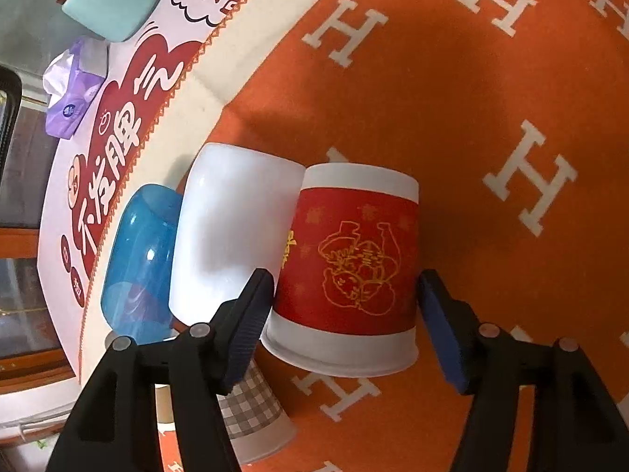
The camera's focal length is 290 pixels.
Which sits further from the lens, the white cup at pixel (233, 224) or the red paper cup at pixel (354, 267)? white cup
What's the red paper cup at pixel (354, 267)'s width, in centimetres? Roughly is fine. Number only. 5
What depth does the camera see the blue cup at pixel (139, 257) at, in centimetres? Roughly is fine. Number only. 14
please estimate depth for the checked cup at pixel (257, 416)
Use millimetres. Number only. 126
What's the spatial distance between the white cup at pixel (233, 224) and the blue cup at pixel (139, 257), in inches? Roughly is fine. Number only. 3
